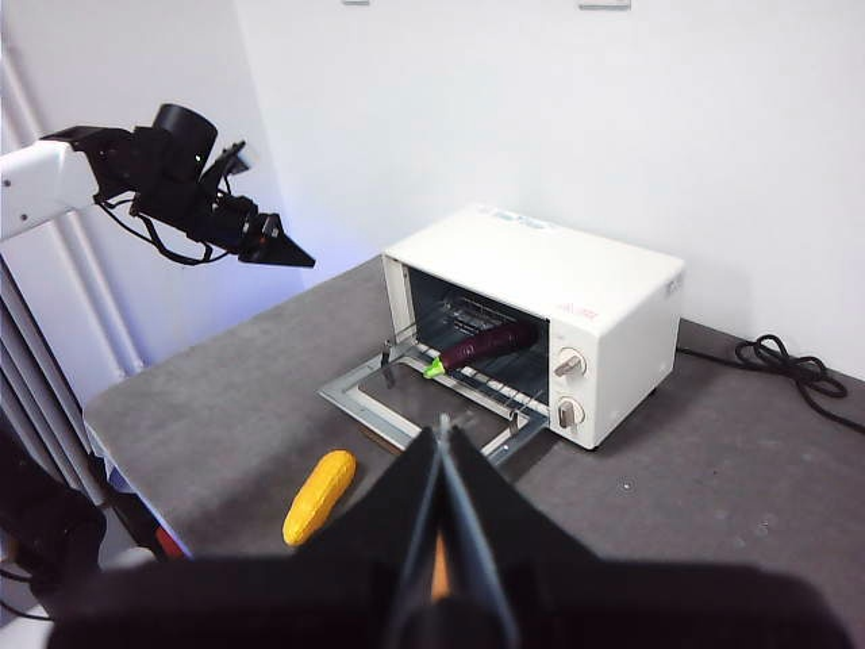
Q: Quick check: width of the yellow ribbed vegetable?
A: Approx. 0.043 metres.
Q: Determine the distance from the yellow ribbed vegetable at (x=329, y=480) to the eggplant at (x=511, y=337).
A: Approx. 0.299 metres.
Q: How far does the yellow ribbed vegetable extend at its longest?
A: Approx. 0.128 metres.
